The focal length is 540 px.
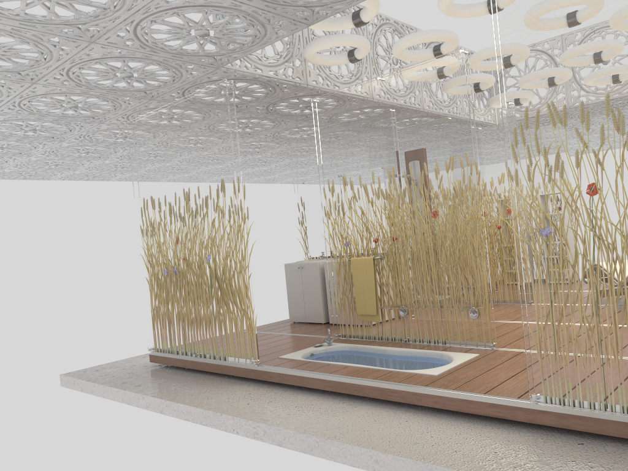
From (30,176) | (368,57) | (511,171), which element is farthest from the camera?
(30,176)

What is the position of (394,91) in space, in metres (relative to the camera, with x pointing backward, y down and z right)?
(-5.18, -1.38, 0.76)

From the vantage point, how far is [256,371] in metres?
4.90

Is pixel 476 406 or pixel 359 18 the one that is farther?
pixel 359 18

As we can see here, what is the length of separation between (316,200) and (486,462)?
5115 mm

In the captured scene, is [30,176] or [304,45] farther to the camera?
[30,176]

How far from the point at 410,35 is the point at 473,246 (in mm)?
2361

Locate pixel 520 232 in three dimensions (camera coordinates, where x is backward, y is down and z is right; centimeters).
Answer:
(-318, -2, 120)

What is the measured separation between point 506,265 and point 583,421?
4.27 meters

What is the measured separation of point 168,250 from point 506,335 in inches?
138

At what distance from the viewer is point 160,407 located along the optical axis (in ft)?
15.5

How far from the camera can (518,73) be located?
123 inches

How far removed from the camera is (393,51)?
5884mm

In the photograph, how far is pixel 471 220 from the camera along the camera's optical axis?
4.72 meters

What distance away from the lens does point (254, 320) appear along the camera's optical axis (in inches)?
195

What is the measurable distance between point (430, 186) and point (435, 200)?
14 cm

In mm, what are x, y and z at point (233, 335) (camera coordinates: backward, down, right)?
(-5059, 933, -750)

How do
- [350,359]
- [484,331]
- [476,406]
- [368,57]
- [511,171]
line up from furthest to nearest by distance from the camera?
[368,57], [350,359], [484,331], [476,406], [511,171]

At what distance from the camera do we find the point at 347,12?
22.1ft

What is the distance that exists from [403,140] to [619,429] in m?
3.07

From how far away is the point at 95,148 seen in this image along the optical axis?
27.4 ft

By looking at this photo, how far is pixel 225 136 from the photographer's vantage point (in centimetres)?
496

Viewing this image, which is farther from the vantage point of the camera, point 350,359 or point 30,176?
point 30,176
